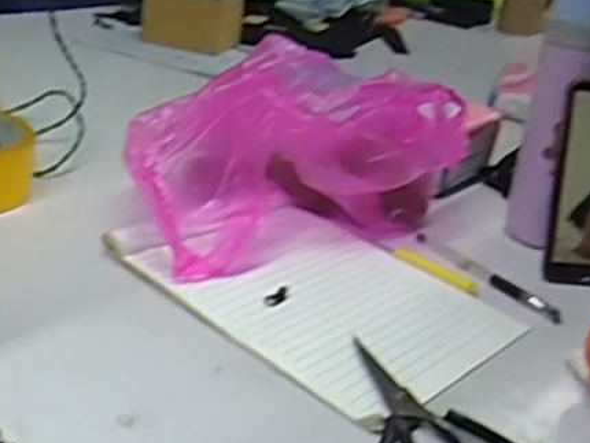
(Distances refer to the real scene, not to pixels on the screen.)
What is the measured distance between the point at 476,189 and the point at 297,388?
407 mm

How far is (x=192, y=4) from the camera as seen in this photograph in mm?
1204

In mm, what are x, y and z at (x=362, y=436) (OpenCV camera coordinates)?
(40, 126, 456)

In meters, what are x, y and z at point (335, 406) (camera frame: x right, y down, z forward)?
(0.025, 0.113, 0.475)

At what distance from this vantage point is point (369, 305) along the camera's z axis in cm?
58.6

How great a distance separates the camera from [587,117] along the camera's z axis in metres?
0.661

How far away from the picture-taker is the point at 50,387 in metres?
0.454

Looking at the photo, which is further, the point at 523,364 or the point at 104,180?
the point at 104,180

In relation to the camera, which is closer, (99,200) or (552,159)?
(552,159)

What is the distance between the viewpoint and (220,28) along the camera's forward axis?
1224 millimetres

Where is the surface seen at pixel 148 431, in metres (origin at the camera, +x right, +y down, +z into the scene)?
(-0.083, 0.119, 0.436)

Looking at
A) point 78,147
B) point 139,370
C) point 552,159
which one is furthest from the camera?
point 78,147

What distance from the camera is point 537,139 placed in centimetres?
72.8

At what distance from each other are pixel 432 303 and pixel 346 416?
165 mm

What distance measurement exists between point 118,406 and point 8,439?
0.215ft

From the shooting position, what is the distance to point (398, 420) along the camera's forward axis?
0.457 m

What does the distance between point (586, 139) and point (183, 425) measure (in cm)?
42.9

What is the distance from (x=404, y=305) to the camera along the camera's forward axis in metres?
0.596

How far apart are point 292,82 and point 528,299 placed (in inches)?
10.25

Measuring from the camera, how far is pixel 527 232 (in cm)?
72.5

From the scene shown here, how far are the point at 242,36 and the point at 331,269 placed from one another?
2.509ft

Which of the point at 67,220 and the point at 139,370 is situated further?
the point at 67,220

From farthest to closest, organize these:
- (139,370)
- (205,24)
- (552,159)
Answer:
(205,24)
(552,159)
(139,370)
